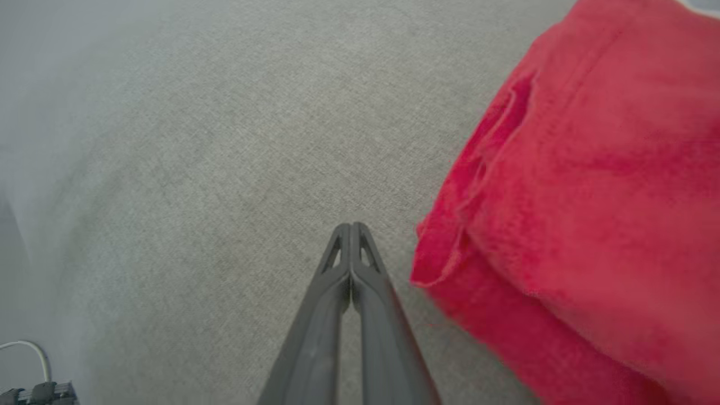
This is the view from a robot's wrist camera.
Query: Tell me if the surface at 87,61 is farther away than the surface at 635,145. Return JSON.
Result: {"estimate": true}
Query: What distance separates the surface at 529,16 from the surface at 574,39 in metres? Return JSON.
Result: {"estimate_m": 0.137}
Query: If I'm looking through this camera, how far away is the surface at 529,16 in metres? Return JSON.
Result: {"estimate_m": 0.186}
Query: What's the depth to the surface at 574,39 in metres? Return JSON.
Result: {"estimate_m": 0.087}
Query: Between the surface at 657,59 and the surface at 90,361, which is nearer the lens? Return JSON.
Result: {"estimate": "surface at 657,59"}
Query: what depth is the surface at 108,272 at
Measure in metres. Return JSON.
Result: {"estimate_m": 0.161}
Query: What is the true 3D distance from the surface at 635,145 to the surface at 108,272 in metres? Return JSON.
Result: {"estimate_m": 0.247}
